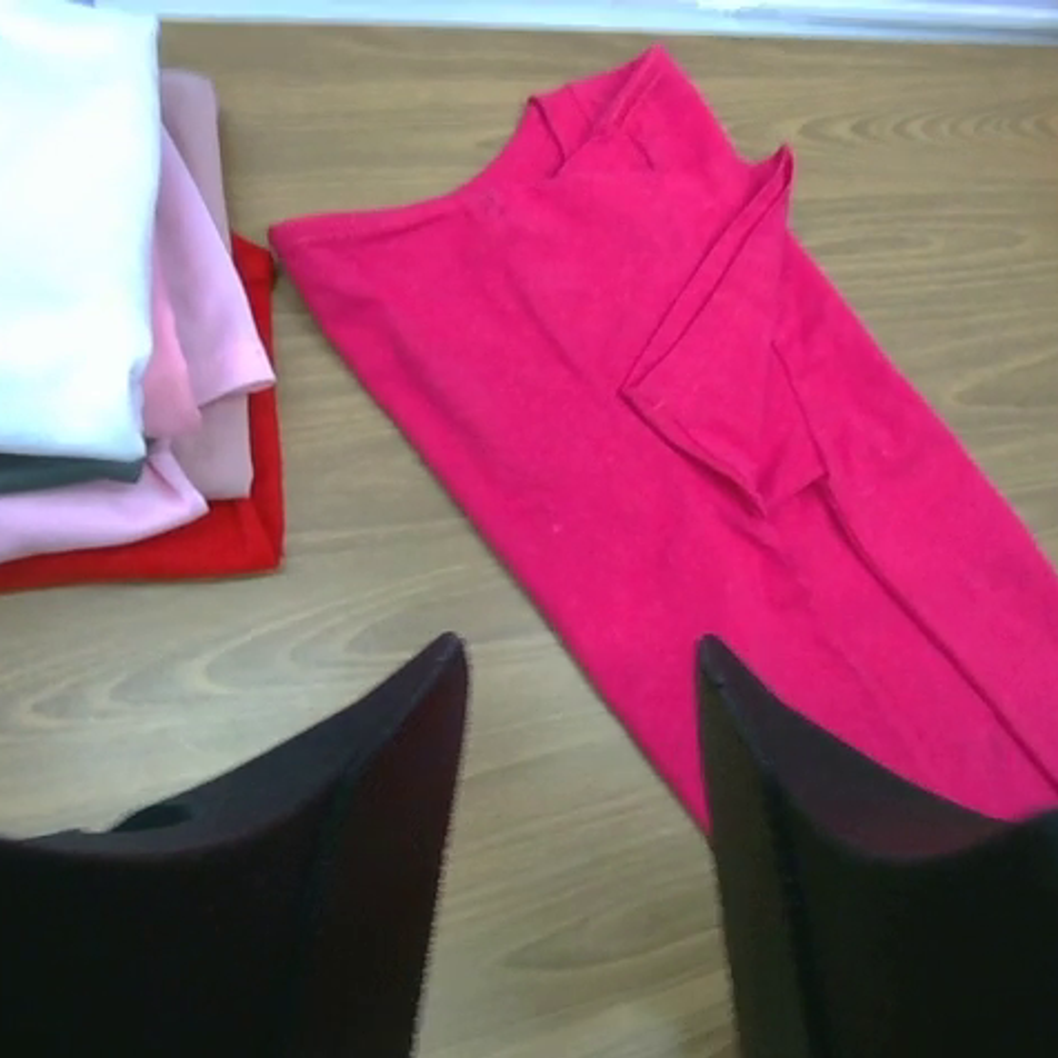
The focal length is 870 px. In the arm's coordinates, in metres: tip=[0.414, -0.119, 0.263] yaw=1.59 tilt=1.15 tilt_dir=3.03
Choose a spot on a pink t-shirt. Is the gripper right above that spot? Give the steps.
Pink t-shirt: at (599, 332)
Spot straight below the gripper: (442, 724)
Offset right in the picture ≈ 0.067 m
Offset up in the picture ≈ 0.190 m
Picture right, in the arm's axes = (cos(yaw), sin(yaw)) = (cos(1.59), sin(1.59)) = (-0.019, 1.000)
Picture up, in the arm's axes = (-sin(yaw), cos(yaw)) = (-1.000, -0.019)
Move = offset right × picture right + offset up × picture up = 0.067 × (-0.019, 1.000) + 0.190 × (-1.000, -0.019) = (-0.191, 0.063) m
New position = tip + move = (0.414, -0.119) + (-0.191, 0.063) = (0.223, -0.056) m
Distance to move = √((-0.191)² + 0.063²) = 0.201 m
Lined up (within 0.02 m)? 0.201 ≥ 0.02, so no
